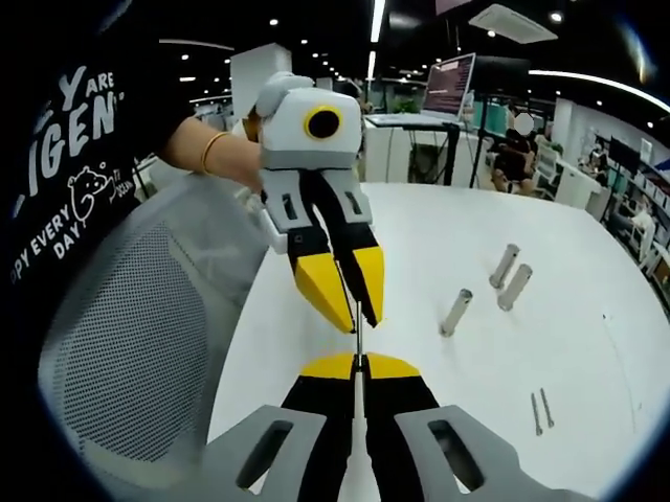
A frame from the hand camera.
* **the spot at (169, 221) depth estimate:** 0.204 m.
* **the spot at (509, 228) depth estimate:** 0.386 m.
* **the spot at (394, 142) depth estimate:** 1.743 m.
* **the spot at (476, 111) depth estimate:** 1.304 m.
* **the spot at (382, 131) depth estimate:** 1.704 m.
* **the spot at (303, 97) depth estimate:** 0.117 m.
